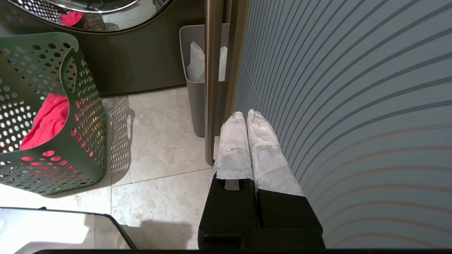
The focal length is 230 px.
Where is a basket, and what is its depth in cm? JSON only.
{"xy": [85, 116], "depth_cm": 60.9}
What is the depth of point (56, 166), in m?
0.543
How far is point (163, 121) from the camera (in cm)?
87.3
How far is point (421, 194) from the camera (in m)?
0.149
